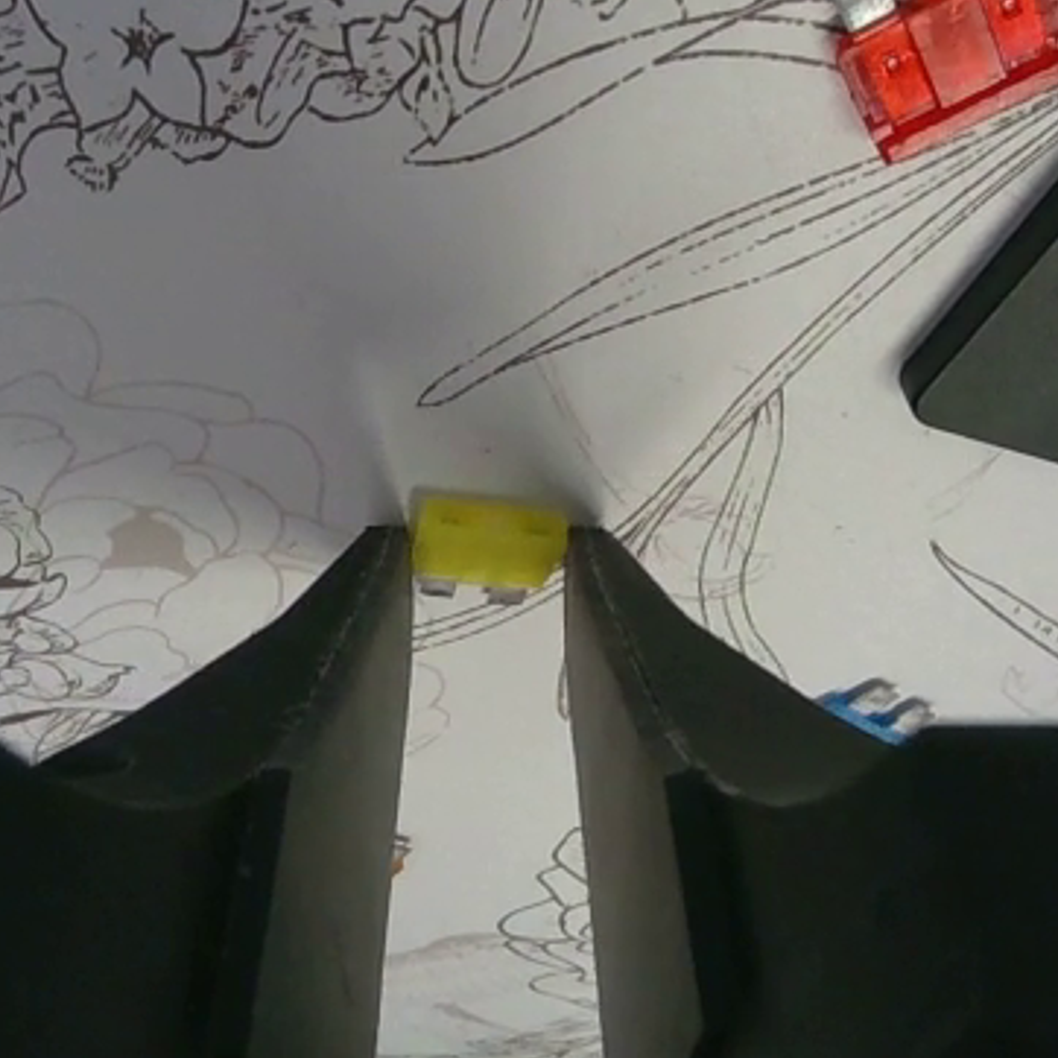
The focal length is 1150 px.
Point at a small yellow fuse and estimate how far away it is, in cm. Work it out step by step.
Pixel: (492, 545)
Edge pixels: (484, 586), (494, 502)
Size in the image = √((494 − 484)² + (586 − 502)²) = 85 px
Actual size ≈ 1.1 cm
Depth = focal length × actual size ÷ size in the image = 1150 × 1.1 ÷ 85 = 14.9 cm
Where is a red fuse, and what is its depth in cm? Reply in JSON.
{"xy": [968, 39], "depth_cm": 9.9}
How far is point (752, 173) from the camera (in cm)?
11.2
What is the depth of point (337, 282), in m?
0.120
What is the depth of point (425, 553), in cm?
14.5
